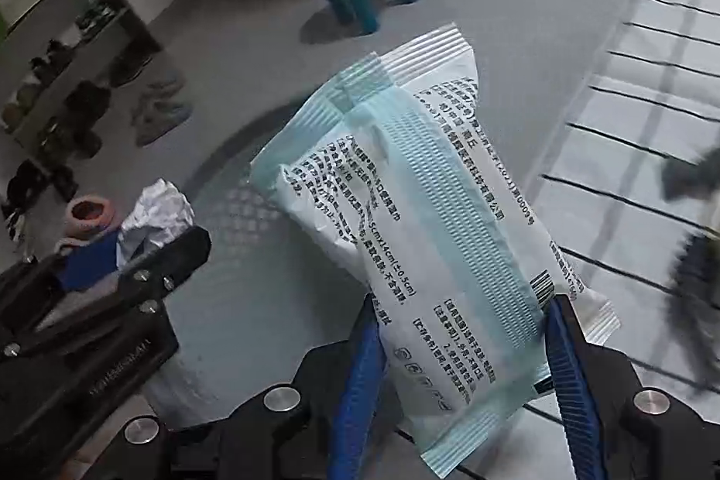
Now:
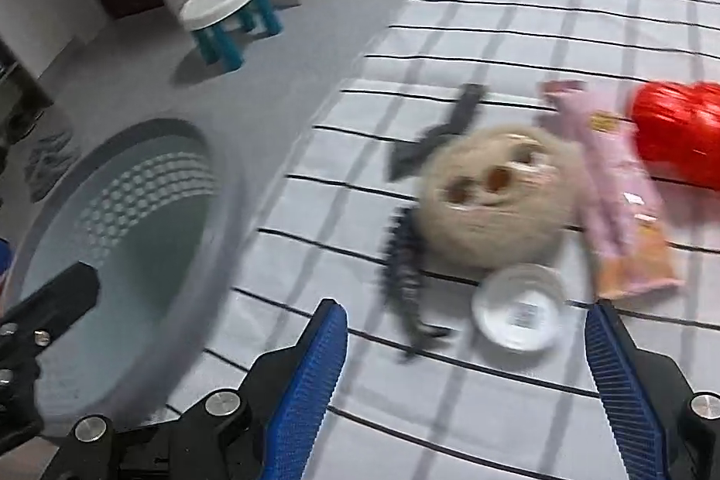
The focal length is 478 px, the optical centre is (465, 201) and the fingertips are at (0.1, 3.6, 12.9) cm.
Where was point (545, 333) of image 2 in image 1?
out of view
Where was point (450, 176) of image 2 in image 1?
out of view
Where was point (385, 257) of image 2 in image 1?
[672, 285]
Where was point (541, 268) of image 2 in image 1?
out of view
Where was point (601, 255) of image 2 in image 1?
out of view
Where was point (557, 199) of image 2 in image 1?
out of view
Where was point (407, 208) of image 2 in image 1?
[697, 237]
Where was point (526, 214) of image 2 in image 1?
out of view
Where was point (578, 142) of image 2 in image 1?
out of view
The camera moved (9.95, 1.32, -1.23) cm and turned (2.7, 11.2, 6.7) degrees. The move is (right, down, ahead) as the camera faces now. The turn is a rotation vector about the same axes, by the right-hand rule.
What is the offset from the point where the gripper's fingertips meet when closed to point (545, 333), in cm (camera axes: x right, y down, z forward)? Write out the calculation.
In image 1: out of view, so can't triangulate
Depth by eye ≈ 19.9 cm
Right of the camera ≈ 3.4 cm
Down from the camera ≈ 5.7 cm
Offset = (right, down, depth) - fingertips = (3.4, 5.7, 19.9) - (0.1, 3.6, 12.9) = (3.3, 2.1, 7.0) cm
Would the fingertips close on that exact spot? no
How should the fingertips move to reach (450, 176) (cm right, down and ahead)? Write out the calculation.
In image 1: out of view, so can't triangulate
Depth by eye ≈ 21.0 cm
Right of the camera = (x - centre x) * depth / focal length = (450 - 465) * 21.0 / 478 = -0.7 cm
Down from the camera = (y - centre y) * depth / focal length = (176 - 201) * 21.0 / 478 = -1.1 cm
Offset = (right, down, depth) - fingertips = (-0.7, -1.1, 21.0) - (0.1, 3.6, 12.9) = (-0.8, -4.7, 8.1) cm
Would the fingertips close on that exact spot? no
